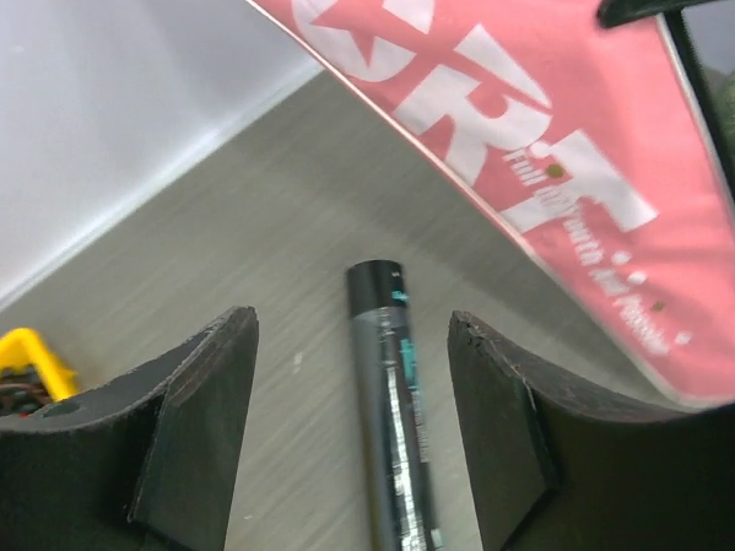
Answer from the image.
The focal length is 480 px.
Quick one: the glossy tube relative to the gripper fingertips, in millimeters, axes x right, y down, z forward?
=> 38, 207, 254
